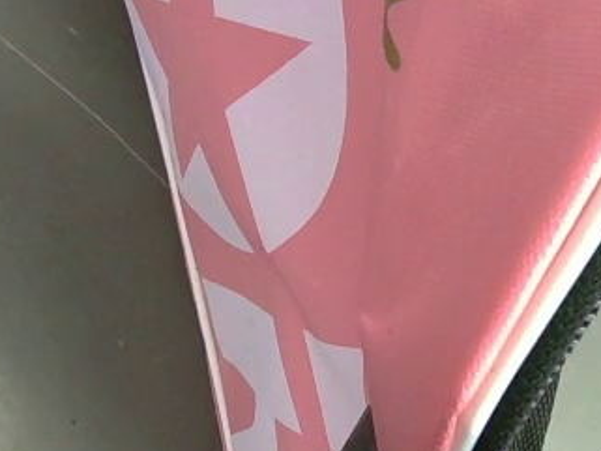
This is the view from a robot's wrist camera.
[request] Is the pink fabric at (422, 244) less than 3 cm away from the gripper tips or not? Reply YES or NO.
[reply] NO
